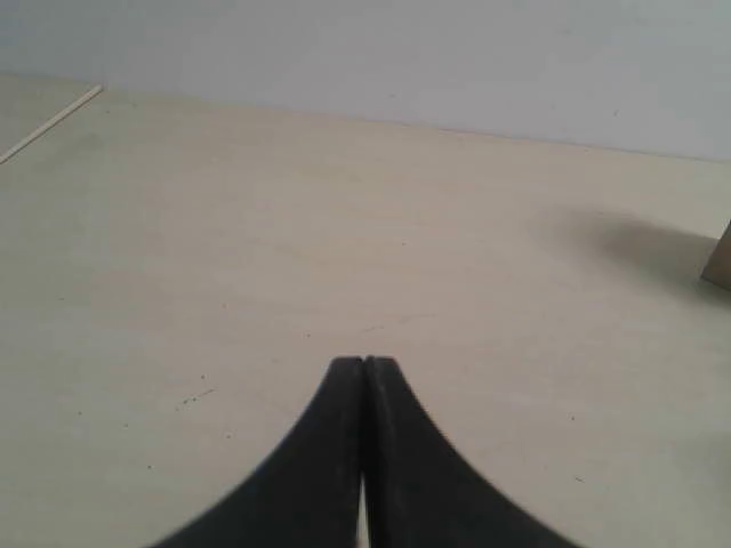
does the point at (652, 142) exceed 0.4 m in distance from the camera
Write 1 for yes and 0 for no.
1
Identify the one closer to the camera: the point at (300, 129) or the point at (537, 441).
The point at (537, 441).
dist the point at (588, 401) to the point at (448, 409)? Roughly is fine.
0.09 m.
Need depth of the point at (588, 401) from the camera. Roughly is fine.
0.34 m.
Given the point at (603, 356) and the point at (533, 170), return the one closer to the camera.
The point at (603, 356).
